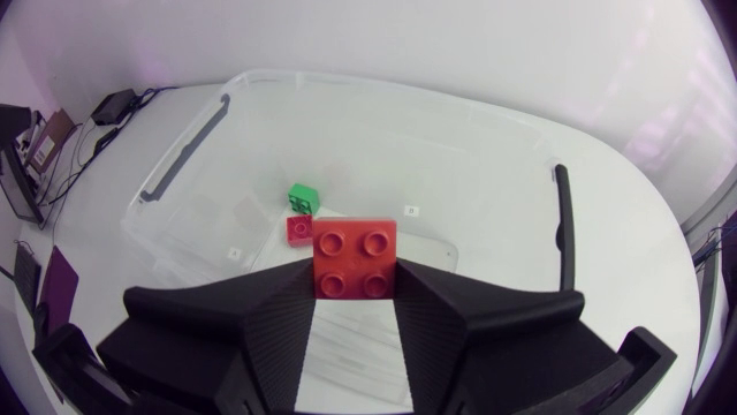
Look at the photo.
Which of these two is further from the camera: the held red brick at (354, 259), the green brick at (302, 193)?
The green brick.

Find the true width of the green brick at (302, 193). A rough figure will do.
4cm.

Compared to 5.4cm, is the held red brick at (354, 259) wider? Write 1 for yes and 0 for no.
0

